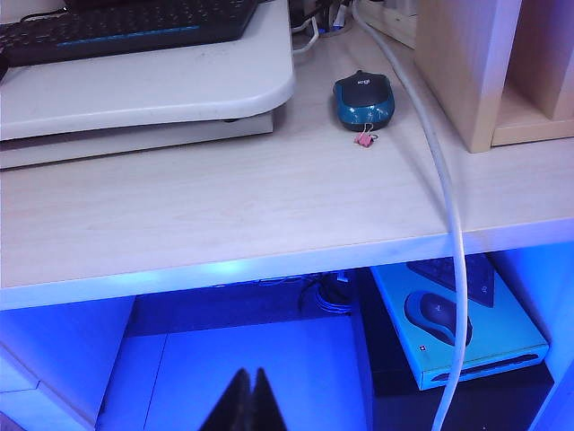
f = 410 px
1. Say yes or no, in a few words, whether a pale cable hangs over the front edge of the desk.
Yes, a cable hangs over it.
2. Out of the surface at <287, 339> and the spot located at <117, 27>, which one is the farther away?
Farther: the surface at <287, 339>
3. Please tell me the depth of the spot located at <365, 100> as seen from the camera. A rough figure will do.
Around 38 cm.
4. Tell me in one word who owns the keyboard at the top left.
Unknown
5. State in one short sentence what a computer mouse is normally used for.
It is used to move a pointer and click on things on a computer screen.
